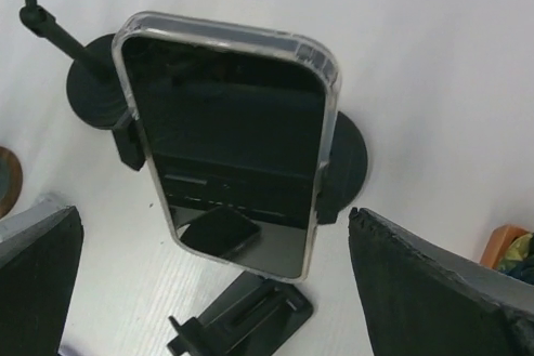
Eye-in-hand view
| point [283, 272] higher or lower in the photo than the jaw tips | lower |
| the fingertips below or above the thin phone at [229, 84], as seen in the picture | below |
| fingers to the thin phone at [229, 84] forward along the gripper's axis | 1.4 inches |
